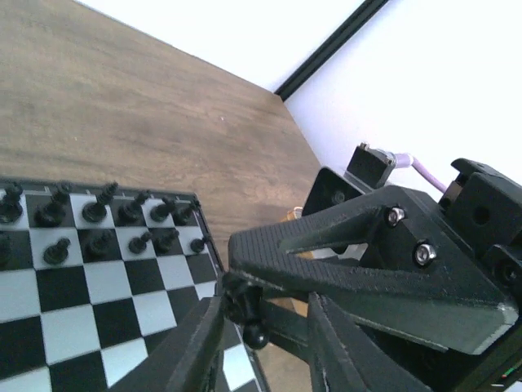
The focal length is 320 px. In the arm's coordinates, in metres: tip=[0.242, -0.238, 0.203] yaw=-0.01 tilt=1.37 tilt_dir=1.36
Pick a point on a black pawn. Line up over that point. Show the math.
Black pawn: pixel (57, 253)
Spot straight below the gripper: (258, 319)
Gap right in the picture ≈ -0.049 m
Gap up in the picture ≈ 0.098 m
Picture right, in the arm's axes = (cos(yaw), sin(yaw)) = (cos(-0.01), sin(-0.01)) = (1.000, -0.010)
Picture up, in the arm's axes = (-sin(yaw), cos(yaw)) = (0.010, 1.000)
Move = gap right × picture right + gap up × picture up = -0.049 × (1.000, -0.010) + 0.098 × (0.010, 1.000) = (-0.048, 0.098) m
New position = tip + move = (0.242, -0.238) + (-0.048, 0.098) = (0.194, -0.140) m
Length of the move = √((-0.048)² + 0.098²) = 0.109 m
Already lined up (within 0.02 m)? 0.109 ≥ 0.02, so no
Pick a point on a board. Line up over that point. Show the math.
Board: pixel (82, 318)
Spot straight below the gripper: (258, 319)
Gap right in the picture ≈ -0.013 m
Gap up in the picture ≈ 0.063 m
Picture right, in the arm's axes = (cos(yaw), sin(yaw)) = (cos(-0.01), sin(-0.01)) = (1.000, -0.010)
Picture up, in the arm's axes = (-sin(yaw), cos(yaw)) = (0.010, 1.000)
Move = gap right × picture right + gap up × picture up = -0.013 × (1.000, -0.010) + 0.063 × (0.010, 1.000) = (-0.012, 0.063) m
New position = tip + move = (0.242, -0.238) + (-0.012, 0.063) = (0.230, -0.175) m
Length of the move = √((-0.012)² + 0.063²) = 0.064 m
Already lined up (within 0.02 m)? 0.064 ≥ 0.02, so no
